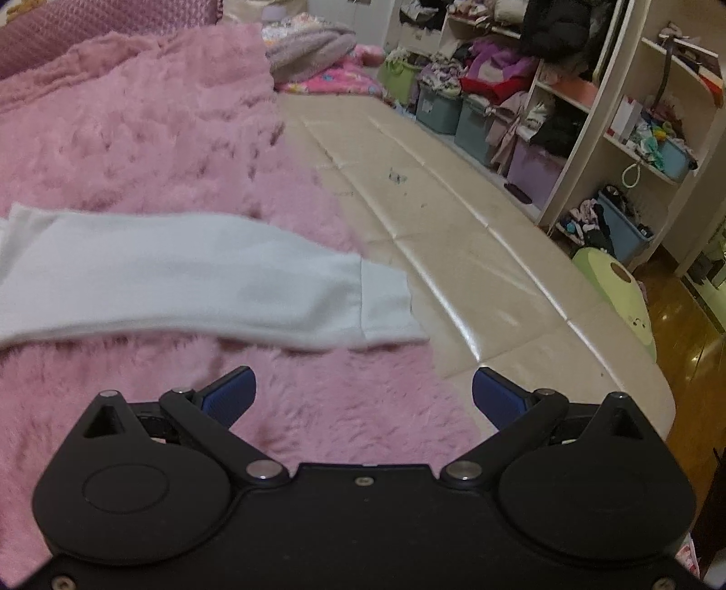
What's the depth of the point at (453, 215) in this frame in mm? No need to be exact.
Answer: 469
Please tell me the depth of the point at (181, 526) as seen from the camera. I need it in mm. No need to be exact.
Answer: 39
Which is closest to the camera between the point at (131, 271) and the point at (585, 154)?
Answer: point at (131, 271)
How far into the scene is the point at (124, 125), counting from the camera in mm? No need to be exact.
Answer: 372
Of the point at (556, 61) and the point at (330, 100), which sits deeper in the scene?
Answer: point at (556, 61)
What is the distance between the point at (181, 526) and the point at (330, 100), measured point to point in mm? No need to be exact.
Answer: 902
